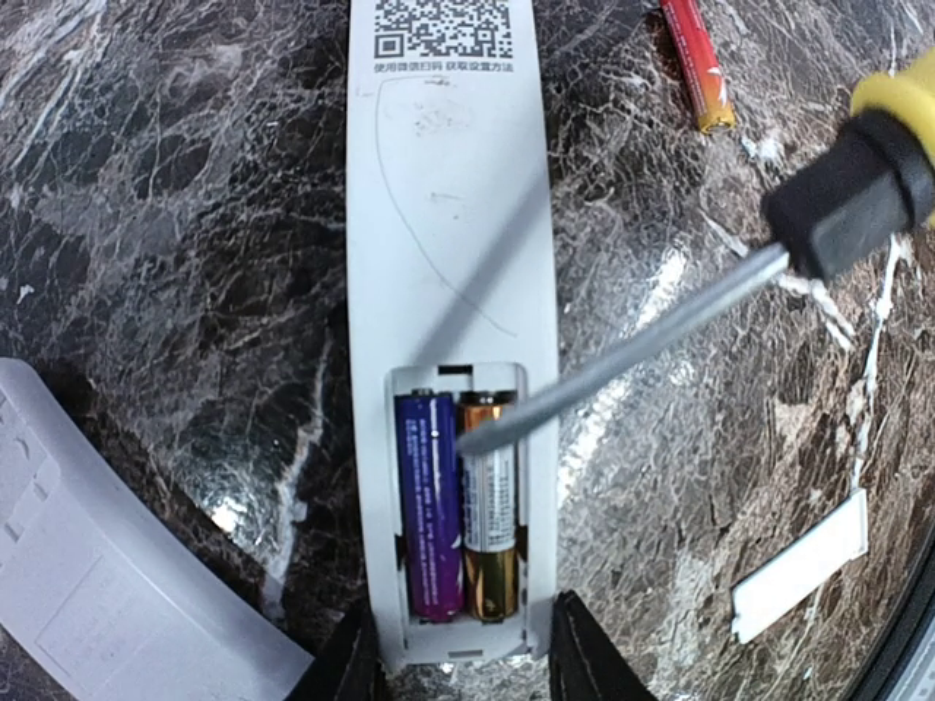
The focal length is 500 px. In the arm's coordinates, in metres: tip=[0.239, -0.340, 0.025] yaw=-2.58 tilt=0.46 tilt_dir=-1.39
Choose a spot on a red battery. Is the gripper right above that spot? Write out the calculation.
Red battery: pixel (706, 81)
Spot straight below the gripper: (466, 617)
Offset right in the picture ≈ 0.066 m
Offset up in the picture ≈ 0.122 m
Picture right, in the arm's axes = (cos(yaw), sin(yaw)) = (cos(-2.58), sin(-2.58)) = (-0.846, -0.533)
Picture up, in the arm's axes = (-sin(yaw), cos(yaw)) = (0.533, -0.846)
Move = offset right × picture right + offset up × picture up = 0.066 × (-0.846, -0.533) + 0.122 × (0.533, -0.846) = (0.009, -0.138) m
New position = tip + move = (0.239, -0.340) + (0.009, -0.138) = (0.248, -0.478) m
Length of the move = √(0.009² + (-0.138)²) = 0.138 m
Lined up (within 0.02 m)? 0.138 ≥ 0.02, so no
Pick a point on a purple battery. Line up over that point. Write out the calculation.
Purple battery: pixel (424, 412)
Spot straight below the gripper: (466, 617)
Offset right in the picture ≈ -0.008 m
Offset up in the picture ≈ 0.044 m
Picture right, in the arm's axes = (cos(yaw), sin(yaw)) = (cos(-2.58), sin(-2.58)) = (-0.846, -0.533)
Picture up, in the arm's axes = (-sin(yaw), cos(yaw)) = (0.533, -0.846)
Move = offset right × picture right + offset up × picture up = -0.008 × (-0.846, -0.533) + 0.044 × (0.533, -0.846) = (0.030, -0.033) m
New position = tip + move = (0.239, -0.340) + (0.030, -0.033) = (0.269, -0.373) m
Length of the move = √(0.030² + (-0.033)²) = 0.045 m
Lined up already (within 0.02 m)? 0.045 ≥ 0.02, so no
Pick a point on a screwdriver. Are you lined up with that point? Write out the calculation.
Screwdriver: pixel (868, 189)
Spot straight below the gripper: (466, 617)
Offset right in the picture ≈ 0.030 m
Offset up in the picture ≈ 0.068 m
Picture right, in the arm's axes = (cos(yaw), sin(yaw)) = (cos(-2.58), sin(-2.58)) = (-0.846, -0.533)
Picture up, in the arm's axes = (-sin(yaw), cos(yaw)) = (0.533, -0.846)
Move = offset right × picture right + offset up × picture up = 0.030 × (-0.846, -0.533) + 0.068 × (0.533, -0.846) = (0.011, -0.074) m
New position = tip + move = (0.239, -0.340) + (0.011, -0.074) = (0.250, -0.414) m
Length of the move = √(0.011² + (-0.074)²) = 0.075 m
Lined up (within 0.02 m)? 0.075 ≥ 0.02, so no
